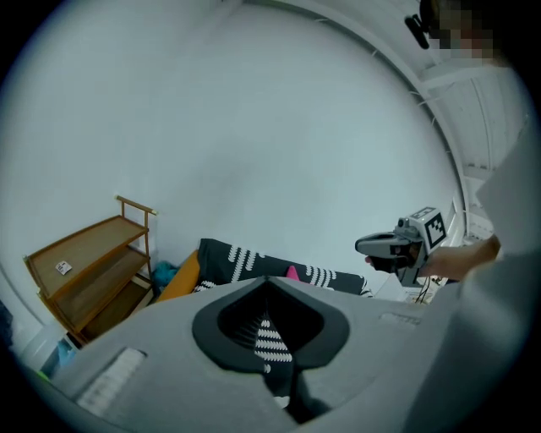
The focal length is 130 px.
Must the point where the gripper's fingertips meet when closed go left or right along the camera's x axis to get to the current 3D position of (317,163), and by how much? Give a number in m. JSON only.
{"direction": "right", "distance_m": 0.306}

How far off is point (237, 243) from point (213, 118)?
859 millimetres

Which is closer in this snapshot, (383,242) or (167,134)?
(383,242)

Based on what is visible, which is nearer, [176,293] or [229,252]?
[176,293]

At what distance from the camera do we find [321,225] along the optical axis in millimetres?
861

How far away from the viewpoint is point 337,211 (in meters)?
0.85

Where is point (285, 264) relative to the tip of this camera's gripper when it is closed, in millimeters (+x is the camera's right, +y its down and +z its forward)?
(101, 293, 756)

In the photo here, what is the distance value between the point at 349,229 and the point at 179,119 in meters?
1.46

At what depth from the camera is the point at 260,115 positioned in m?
0.71

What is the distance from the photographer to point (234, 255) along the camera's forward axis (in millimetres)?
818

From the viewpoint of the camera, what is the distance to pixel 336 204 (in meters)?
0.84

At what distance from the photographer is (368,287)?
3.479 ft

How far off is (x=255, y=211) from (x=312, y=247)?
0.48 m

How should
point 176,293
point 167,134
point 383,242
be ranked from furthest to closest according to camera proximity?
point 167,134 → point 176,293 → point 383,242

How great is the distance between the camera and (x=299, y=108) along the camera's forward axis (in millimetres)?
708

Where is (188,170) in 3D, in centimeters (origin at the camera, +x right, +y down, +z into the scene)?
(-52.6, -29.3, 72.8)

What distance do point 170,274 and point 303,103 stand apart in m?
1.55

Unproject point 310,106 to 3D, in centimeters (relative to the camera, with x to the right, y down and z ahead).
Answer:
(28.3, -75.1, 70.7)

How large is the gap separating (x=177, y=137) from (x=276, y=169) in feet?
2.31

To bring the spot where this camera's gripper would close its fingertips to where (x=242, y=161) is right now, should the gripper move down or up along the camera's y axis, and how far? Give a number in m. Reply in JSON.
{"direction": "up", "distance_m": 0.393}

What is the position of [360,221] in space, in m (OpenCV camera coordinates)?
(0.712, 0.053, 0.882)

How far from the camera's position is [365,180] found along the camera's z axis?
81.8 cm

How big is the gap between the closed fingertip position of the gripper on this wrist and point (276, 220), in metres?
0.73

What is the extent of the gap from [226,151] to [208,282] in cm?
84.6

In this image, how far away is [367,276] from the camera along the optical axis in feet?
3.35

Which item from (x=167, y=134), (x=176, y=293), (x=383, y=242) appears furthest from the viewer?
(x=167, y=134)

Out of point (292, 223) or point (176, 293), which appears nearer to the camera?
point (176, 293)
